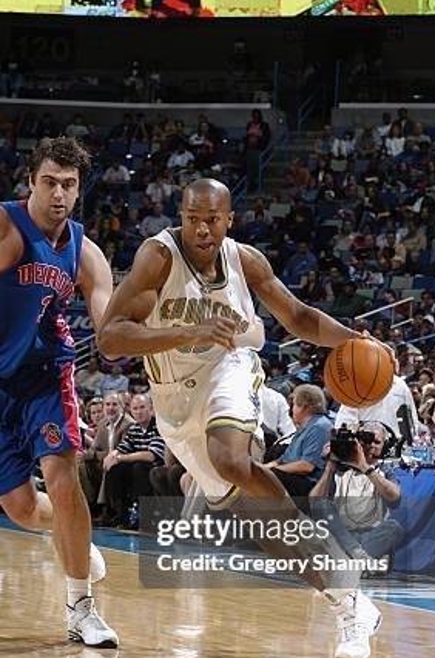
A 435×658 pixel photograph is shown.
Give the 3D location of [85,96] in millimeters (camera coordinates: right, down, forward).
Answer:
(-2622, -4626, 27301)

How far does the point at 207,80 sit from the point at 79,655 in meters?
23.7

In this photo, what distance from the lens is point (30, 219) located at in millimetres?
5619

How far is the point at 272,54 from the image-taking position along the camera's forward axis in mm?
28260

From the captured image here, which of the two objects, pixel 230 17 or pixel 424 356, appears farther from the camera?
pixel 230 17

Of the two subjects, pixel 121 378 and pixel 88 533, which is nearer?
pixel 88 533

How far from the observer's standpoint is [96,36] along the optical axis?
95.6ft

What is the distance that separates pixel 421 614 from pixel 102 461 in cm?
561

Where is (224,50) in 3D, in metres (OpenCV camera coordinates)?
(0.14, -5.83, 28.75)

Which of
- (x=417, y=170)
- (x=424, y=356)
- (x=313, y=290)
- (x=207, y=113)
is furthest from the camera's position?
(x=207, y=113)

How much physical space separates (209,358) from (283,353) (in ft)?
38.6

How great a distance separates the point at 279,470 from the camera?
9289 mm

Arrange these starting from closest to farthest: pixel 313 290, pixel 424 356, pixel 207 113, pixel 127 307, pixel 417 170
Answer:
1. pixel 127 307
2. pixel 424 356
3. pixel 313 290
4. pixel 417 170
5. pixel 207 113

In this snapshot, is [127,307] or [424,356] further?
[424,356]

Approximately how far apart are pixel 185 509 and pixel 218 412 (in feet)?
18.7

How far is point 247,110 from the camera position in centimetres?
2632

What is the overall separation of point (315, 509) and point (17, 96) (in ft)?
65.2

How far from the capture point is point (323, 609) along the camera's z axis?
23.0 ft

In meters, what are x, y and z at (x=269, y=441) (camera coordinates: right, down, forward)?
(0.41, 0.89, 10.69)

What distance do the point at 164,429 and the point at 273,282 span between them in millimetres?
758

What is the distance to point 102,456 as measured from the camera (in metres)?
12.3

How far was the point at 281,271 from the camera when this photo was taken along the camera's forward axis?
66.2 ft

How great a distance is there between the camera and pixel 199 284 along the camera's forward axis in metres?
5.46
